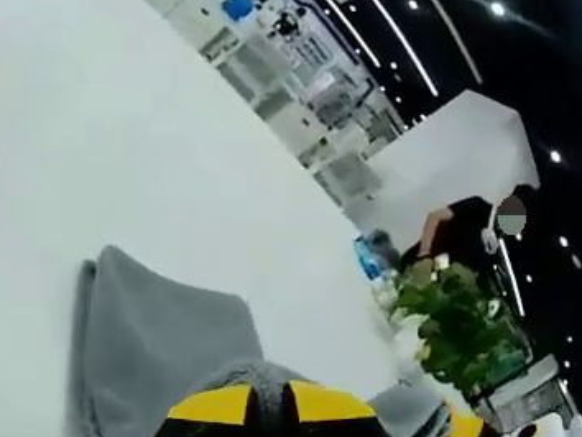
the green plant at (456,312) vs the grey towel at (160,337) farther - the green plant
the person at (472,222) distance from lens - 66 inches
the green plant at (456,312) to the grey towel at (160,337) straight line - 28 inches
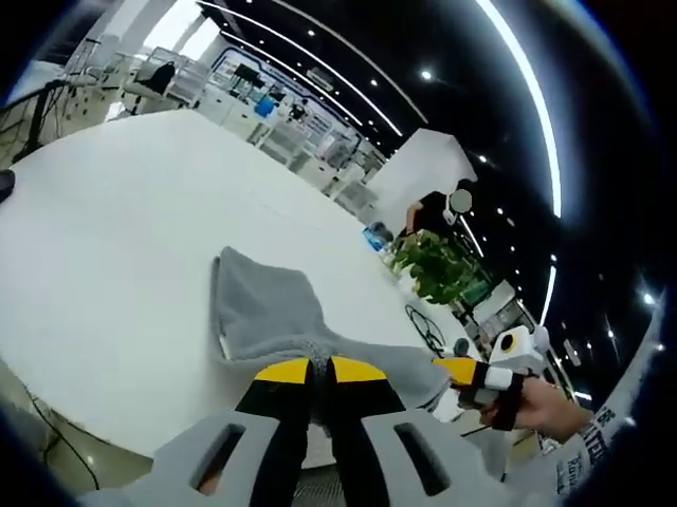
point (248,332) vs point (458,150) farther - point (458,150)
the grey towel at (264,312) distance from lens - 11 inches
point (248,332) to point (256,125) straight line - 109 inches
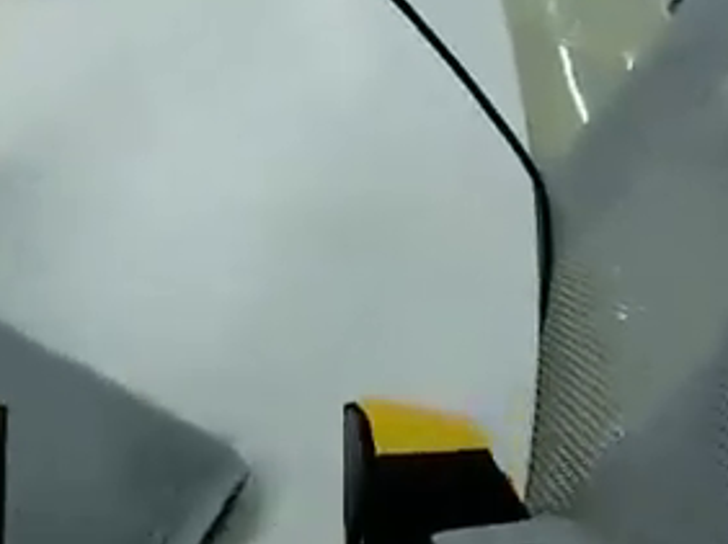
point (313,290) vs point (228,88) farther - point (228,88)
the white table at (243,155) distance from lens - 11 inches
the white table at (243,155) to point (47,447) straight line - 7 inches
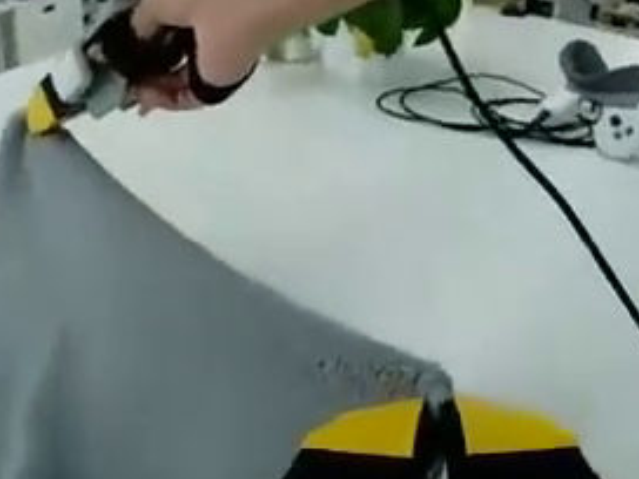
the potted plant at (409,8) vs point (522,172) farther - the potted plant at (409,8)
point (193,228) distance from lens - 16 inches
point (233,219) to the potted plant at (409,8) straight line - 16 inches
